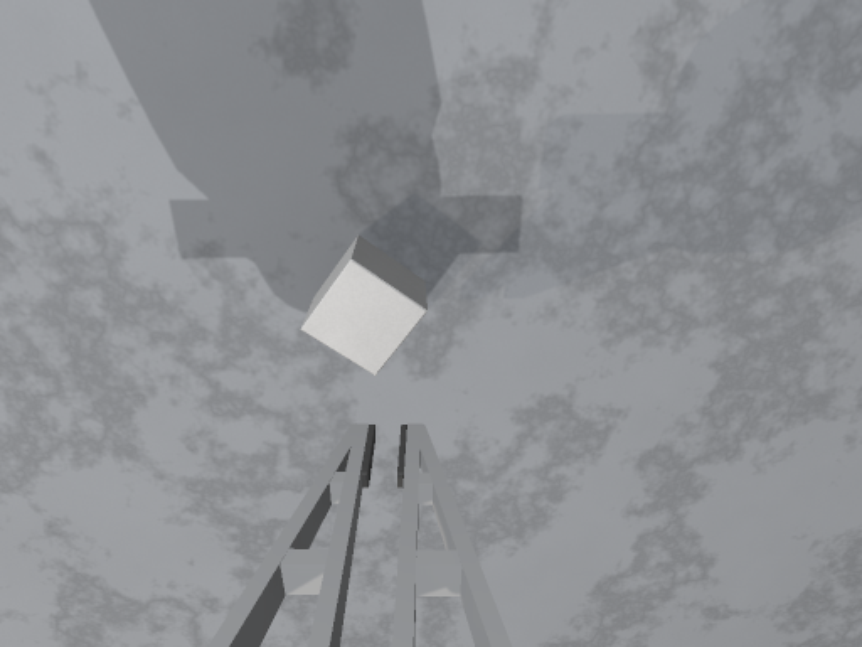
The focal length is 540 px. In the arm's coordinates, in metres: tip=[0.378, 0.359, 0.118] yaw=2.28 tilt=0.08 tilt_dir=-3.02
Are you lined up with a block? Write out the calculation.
Block: at (366, 305)
Going straight down, the gripper lands at: (392, 351)
Offset right in the image: about -0.006 m
Offset up in the image: about 0.026 m
Image right, in the arm's axes = (cos(yaw), sin(yaw)) = (cos(2.28), sin(2.28)) = (-0.651, 0.759)
Image up, in the arm's axes = (-sin(yaw), cos(yaw)) = (-0.759, -0.651)
Move = offset right * image right + offset up * image up = -0.006 * (-0.651, 0.759) + 0.026 * (-0.759, -0.651) = (-0.016, -0.021) m
Target = tip + move = (0.378, 0.359) + (-0.016, -0.021) = (0.362, 0.338) m
Distance to move = sqrt((-0.016)^2 + (-0.021)^2) = 0.026 m
Lined up (within 0.02 m)? 0.026 >= 0.02, so no
